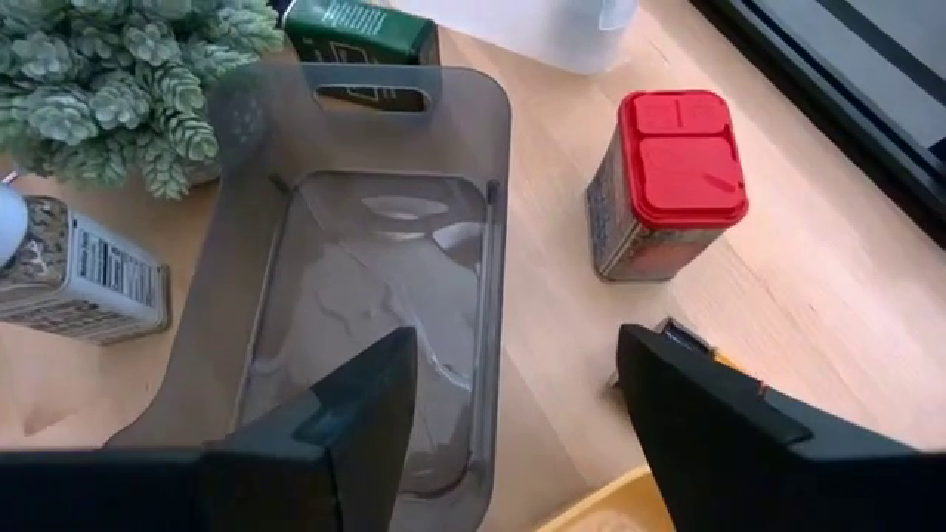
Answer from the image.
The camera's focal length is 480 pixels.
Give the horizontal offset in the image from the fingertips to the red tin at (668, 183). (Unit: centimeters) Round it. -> Right 7 centimeters
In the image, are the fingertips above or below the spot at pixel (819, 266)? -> Below
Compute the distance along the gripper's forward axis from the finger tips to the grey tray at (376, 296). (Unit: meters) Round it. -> 0.15 meters
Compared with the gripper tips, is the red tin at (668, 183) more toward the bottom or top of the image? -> Top
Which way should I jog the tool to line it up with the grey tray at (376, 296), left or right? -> Left
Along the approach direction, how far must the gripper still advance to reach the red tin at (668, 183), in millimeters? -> 103 millimeters
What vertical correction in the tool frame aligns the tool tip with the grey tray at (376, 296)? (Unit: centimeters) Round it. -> Down 5 centimeters
